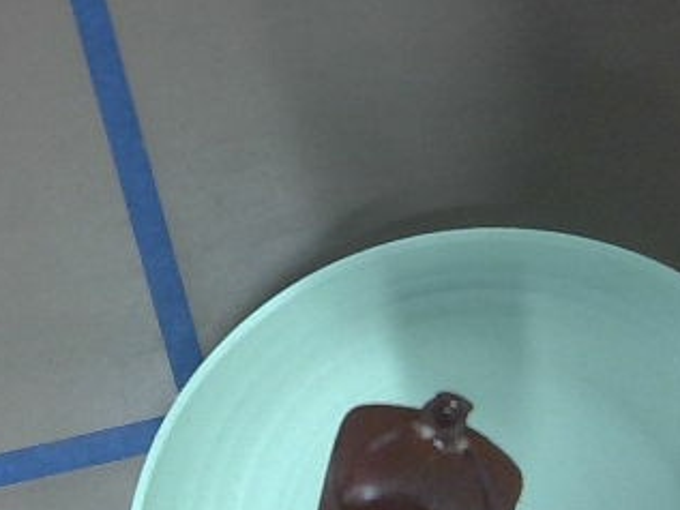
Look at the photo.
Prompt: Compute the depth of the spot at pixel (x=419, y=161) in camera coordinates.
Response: 0.280 m.

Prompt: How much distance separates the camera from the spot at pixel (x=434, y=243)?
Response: 0.254 m.

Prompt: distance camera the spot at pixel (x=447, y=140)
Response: 0.279 m.

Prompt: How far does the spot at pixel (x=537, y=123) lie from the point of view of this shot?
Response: 0.277 m.

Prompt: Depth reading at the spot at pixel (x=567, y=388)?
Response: 0.278 m.

